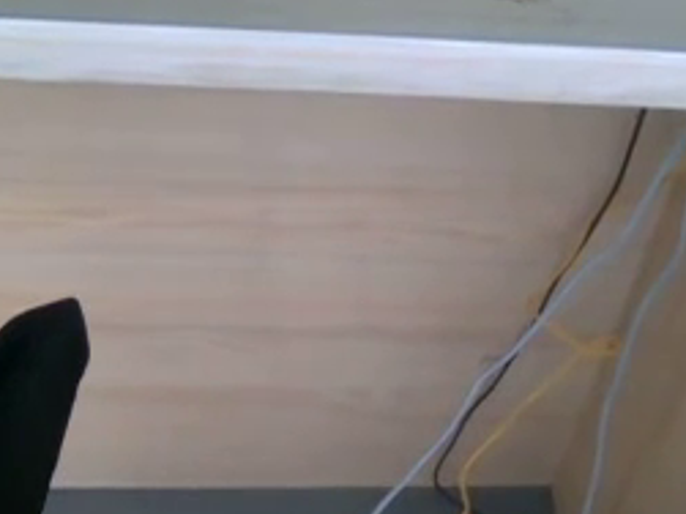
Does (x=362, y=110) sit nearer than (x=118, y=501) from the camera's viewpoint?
Yes

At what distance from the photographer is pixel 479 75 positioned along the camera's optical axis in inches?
10.69

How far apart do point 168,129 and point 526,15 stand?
625 millimetres

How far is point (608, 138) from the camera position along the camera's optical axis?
2.901 ft

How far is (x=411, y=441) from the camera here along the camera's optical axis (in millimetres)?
1180

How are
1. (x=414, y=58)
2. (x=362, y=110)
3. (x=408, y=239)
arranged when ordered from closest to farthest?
(x=414, y=58)
(x=362, y=110)
(x=408, y=239)

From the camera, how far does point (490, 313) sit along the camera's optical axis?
3.390ft

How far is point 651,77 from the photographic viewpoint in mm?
274

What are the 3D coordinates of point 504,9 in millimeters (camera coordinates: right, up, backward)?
(49, 73, -286)

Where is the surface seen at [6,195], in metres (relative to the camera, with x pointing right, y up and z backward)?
(-0.321, 0.056, -0.914)

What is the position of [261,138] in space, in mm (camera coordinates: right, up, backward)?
(-73, 106, -879)

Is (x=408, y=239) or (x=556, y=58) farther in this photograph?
(x=408, y=239)

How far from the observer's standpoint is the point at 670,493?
893 mm

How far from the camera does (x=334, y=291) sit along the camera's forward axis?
100.5 cm

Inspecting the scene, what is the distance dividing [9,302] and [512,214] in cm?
54.0

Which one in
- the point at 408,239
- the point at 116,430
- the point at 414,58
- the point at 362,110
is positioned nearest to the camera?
the point at 414,58

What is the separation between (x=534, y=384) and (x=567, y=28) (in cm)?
88.0

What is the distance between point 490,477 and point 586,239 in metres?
0.42

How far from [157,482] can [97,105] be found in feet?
1.89

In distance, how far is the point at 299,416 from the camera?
1144mm

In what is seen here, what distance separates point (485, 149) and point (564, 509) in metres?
0.56

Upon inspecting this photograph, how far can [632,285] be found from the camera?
0.99 metres

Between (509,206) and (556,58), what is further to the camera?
(509,206)
